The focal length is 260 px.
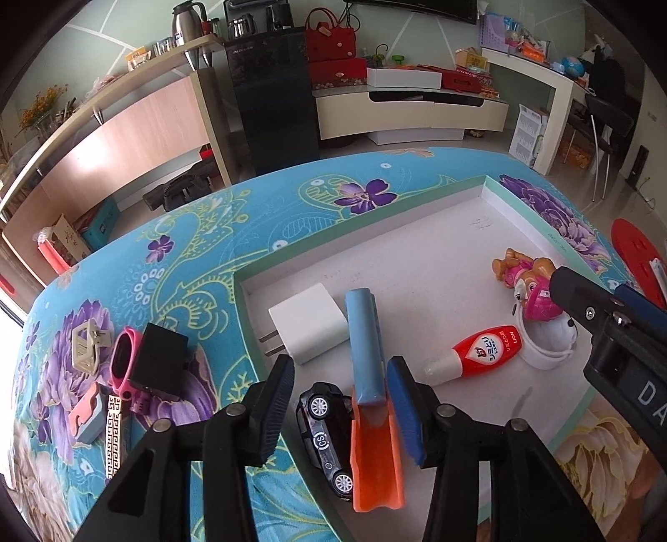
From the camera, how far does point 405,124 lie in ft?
3.644

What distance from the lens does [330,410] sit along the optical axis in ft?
0.403

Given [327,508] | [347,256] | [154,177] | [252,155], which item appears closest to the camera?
[327,508]

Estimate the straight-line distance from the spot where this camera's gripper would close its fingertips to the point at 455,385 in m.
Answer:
0.086

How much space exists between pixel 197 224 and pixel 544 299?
338 millimetres

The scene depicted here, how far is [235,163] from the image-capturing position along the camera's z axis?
103.8 centimetres

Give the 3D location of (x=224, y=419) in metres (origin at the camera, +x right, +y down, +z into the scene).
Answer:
(-0.036, 0.040, 0.069)

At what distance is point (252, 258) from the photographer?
0.748ft

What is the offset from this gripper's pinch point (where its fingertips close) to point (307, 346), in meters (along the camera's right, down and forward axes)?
(-0.019, -0.002, 0.026)

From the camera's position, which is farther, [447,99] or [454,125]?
[454,125]

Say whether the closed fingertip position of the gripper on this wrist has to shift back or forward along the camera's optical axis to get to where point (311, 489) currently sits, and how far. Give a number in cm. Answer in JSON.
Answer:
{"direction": "back", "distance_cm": 2.6}

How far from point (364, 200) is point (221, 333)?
19.4cm

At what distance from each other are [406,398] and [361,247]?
0.164 m

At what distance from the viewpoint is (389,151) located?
0.317m

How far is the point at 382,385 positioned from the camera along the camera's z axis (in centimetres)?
12.5

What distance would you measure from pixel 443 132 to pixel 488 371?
5.265 ft

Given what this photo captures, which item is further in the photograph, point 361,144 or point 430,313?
point 361,144

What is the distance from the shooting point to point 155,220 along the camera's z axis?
11.29 inches

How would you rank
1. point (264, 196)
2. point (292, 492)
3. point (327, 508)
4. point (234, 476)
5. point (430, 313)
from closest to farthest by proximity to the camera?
1. point (234, 476)
2. point (327, 508)
3. point (292, 492)
4. point (430, 313)
5. point (264, 196)

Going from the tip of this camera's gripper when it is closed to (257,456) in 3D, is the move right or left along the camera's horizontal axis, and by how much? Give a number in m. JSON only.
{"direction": "left", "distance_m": 0.023}

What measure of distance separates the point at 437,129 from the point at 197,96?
1.291 meters

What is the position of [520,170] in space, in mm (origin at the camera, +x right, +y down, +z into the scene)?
(303, -205, 309)

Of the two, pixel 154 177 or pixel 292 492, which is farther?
pixel 154 177

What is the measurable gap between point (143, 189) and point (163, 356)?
1.627 metres

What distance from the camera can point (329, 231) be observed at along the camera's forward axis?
8.08 inches

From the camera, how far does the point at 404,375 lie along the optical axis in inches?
3.75

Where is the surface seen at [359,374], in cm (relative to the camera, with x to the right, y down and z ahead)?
(1.1, 4.2, 12.9)
